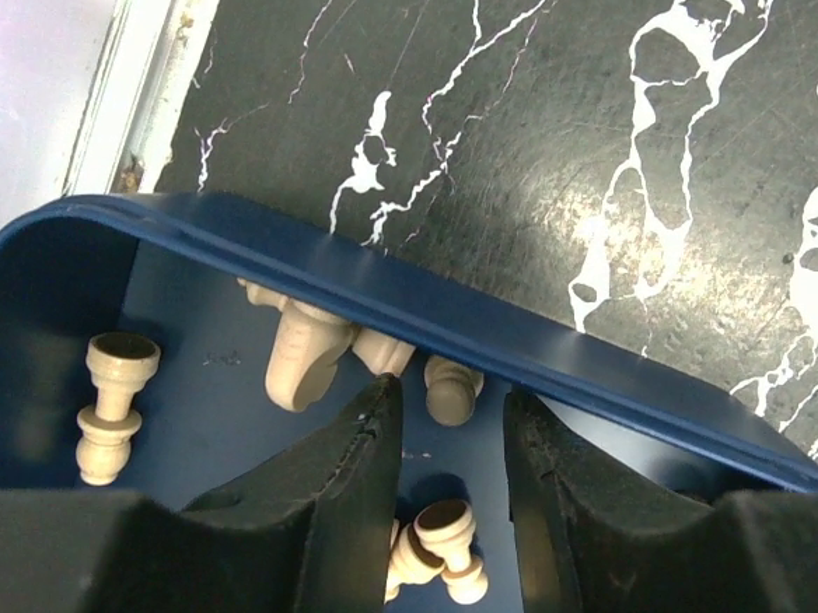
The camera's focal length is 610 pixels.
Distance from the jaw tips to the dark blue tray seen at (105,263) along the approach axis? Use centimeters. Approximately 2.2 cm.
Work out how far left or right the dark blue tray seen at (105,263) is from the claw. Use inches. Left: 3.3 in.
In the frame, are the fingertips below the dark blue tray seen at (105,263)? Yes.
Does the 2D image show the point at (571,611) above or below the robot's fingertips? Below.
